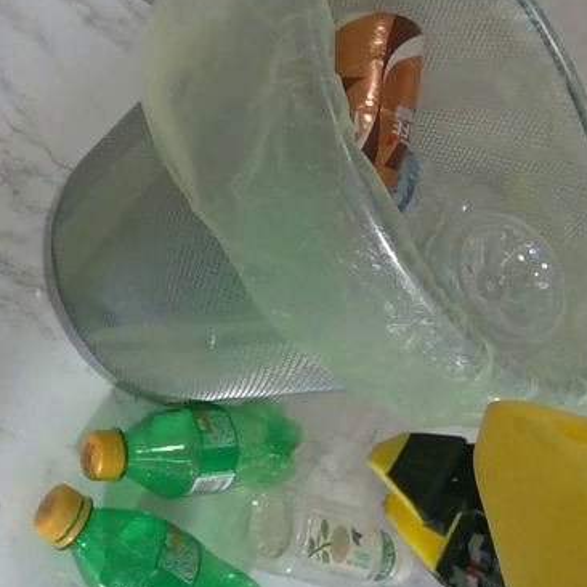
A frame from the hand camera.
In a 1x2 grid whose cells are indexed by increasing x, which cell contains the yellow cap seen at (63,514), column 1 or column 0? Answer: Column 0.
If a detector's box slid from the yellow cap seen at (63,514) onto the barcode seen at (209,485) by mistake, did it slide right or left? Answer: Right.
